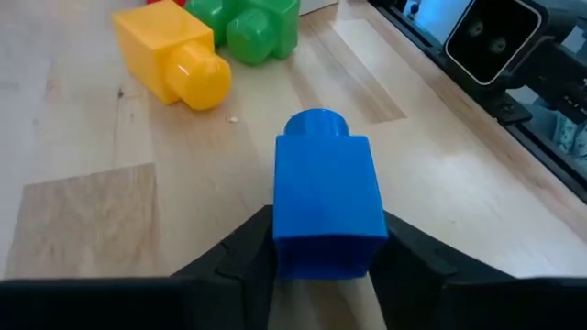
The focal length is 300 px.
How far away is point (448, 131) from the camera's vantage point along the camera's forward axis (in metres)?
0.162

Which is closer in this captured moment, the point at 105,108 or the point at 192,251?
the point at 192,251

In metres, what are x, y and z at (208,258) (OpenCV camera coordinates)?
(-0.019, 0.020, 0.066)

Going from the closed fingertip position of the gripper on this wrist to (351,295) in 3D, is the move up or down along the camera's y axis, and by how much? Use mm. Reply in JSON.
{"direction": "down", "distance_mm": 25}

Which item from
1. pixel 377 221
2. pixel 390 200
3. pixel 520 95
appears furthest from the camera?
pixel 520 95

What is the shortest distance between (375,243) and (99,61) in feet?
0.573

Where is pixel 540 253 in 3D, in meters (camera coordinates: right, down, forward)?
(0.101, 0.035, 0.121)

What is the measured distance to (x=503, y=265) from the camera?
4.54 inches

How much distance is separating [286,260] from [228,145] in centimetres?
7.0

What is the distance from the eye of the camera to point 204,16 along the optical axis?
0.168 meters

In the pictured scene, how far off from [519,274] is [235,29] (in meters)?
0.175

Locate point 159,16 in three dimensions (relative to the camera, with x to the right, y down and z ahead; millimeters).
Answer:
(-66, -73, 142)

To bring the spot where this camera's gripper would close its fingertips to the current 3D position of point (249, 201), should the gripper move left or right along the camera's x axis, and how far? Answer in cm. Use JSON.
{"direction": "left", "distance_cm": 2.8}

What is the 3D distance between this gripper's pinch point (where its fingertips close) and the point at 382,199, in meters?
0.034

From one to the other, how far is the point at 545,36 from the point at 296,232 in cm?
16.8

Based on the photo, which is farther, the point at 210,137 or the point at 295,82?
the point at 295,82

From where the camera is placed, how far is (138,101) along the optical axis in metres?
0.148

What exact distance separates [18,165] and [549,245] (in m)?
0.220

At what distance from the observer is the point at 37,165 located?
118mm

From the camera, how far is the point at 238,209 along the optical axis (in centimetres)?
11.7

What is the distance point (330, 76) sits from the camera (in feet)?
0.593

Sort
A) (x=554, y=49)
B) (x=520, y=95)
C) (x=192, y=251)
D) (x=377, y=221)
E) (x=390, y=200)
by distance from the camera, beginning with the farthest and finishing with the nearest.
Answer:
(x=520, y=95)
(x=554, y=49)
(x=390, y=200)
(x=192, y=251)
(x=377, y=221)

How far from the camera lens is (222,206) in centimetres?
11.7

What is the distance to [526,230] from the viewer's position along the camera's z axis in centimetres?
12.7

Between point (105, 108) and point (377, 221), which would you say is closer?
point (377, 221)

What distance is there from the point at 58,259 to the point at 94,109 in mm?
75

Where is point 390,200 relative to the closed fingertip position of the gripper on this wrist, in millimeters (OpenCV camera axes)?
(31, -5, 19)
